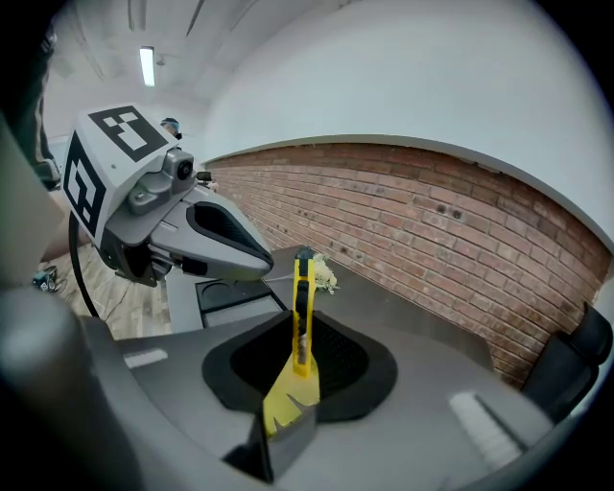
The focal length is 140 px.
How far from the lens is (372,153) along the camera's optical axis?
0.630 meters

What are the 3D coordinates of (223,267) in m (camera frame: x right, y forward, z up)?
(-0.062, 0.101, -0.019)

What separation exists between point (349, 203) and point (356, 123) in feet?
1.313

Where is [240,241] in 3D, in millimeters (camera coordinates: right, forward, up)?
(-61, 131, 0)

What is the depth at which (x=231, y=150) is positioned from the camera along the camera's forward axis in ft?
4.757

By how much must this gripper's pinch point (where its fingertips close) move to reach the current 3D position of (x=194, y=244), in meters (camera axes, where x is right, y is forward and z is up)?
(-0.073, -0.016, 0.051)

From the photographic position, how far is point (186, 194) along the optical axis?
0.367 feet

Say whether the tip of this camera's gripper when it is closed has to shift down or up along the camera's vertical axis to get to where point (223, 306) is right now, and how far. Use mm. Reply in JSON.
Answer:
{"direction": "down", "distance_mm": 110}

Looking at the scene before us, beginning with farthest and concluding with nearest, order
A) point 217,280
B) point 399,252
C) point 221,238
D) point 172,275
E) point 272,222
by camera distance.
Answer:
point 272,222 → point 399,252 → point 172,275 → point 217,280 → point 221,238

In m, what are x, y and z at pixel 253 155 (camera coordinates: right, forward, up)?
(-0.542, 1.358, 0.899)

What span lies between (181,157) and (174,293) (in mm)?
490

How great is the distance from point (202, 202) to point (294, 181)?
3.233ft

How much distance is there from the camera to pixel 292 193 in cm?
104.5

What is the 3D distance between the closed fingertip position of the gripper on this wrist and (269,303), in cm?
31.2

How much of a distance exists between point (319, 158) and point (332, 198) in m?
0.274

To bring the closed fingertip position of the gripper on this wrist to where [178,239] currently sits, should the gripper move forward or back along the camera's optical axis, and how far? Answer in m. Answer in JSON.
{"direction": "back", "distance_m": 0.021}

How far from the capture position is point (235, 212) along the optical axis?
0.134 meters

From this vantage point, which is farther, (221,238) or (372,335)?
(372,335)

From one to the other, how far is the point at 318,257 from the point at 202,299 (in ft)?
1.560

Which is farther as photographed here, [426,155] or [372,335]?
[426,155]

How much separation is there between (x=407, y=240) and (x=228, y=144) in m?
2.080

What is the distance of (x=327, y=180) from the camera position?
0.831m

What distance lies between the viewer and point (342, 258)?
2.718 feet

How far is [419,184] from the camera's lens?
51.6 centimetres

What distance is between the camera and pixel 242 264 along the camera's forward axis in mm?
108

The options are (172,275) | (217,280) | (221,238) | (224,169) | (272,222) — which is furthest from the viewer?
(224,169)

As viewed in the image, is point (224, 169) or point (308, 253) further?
point (224, 169)
